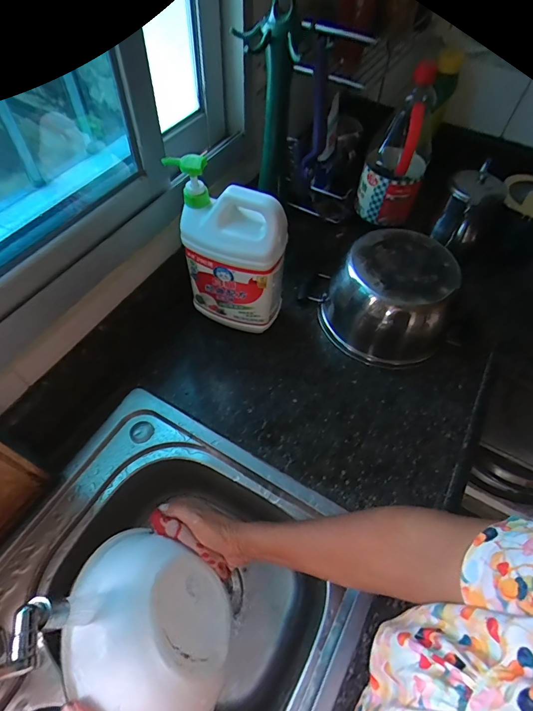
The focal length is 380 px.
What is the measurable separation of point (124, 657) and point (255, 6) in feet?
2.62

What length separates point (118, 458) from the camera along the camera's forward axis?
0.55m

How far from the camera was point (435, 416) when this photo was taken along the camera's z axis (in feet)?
1.95

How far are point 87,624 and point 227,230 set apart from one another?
0.46m

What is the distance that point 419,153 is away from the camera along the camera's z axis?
728 mm

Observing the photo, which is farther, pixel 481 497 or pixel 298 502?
pixel 481 497

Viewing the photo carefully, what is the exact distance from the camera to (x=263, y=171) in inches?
24.95

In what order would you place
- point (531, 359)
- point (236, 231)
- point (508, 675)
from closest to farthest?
point (508, 675)
point (236, 231)
point (531, 359)

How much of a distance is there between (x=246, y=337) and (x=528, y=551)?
0.49 metres

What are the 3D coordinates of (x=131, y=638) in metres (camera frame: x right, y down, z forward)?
(-0.123, 0.258, 0.351)

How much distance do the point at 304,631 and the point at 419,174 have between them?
81.6cm

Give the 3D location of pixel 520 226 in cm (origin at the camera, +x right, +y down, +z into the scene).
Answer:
(43.8, -22.2, 66.4)

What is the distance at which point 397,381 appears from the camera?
0.62m

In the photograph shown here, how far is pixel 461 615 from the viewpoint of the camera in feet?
0.85

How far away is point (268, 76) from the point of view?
52.0 centimetres

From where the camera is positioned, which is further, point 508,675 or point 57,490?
point 57,490

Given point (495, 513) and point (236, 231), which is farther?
point (495, 513)

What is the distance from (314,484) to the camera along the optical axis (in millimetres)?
530

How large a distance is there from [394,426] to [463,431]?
0.357 feet

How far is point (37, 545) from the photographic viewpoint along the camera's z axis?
48.5 cm

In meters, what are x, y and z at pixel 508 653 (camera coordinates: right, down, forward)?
(0.136, 0.168, 0.216)

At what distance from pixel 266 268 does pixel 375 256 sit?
201 millimetres

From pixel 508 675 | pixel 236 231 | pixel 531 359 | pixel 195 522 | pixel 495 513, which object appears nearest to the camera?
pixel 508 675
